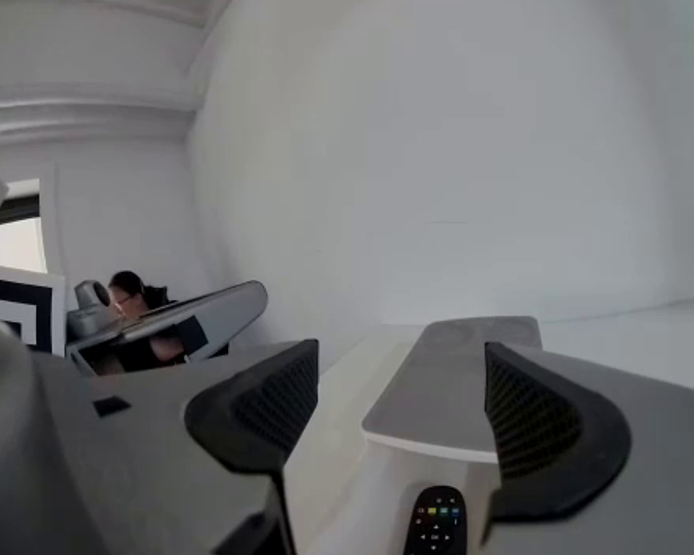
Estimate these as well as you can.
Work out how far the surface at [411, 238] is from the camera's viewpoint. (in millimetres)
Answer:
559 mm.
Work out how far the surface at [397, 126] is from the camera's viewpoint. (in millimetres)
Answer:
479 mm.
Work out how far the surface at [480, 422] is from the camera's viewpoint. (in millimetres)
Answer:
208 mm.
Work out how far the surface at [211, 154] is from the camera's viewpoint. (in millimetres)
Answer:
1179 mm.
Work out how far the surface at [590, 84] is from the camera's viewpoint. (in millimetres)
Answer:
193 mm.
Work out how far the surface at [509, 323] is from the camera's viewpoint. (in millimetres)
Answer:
338 mm.
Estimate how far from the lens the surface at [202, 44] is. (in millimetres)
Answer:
1108 mm.
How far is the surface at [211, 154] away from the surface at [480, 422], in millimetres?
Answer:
1560 mm.
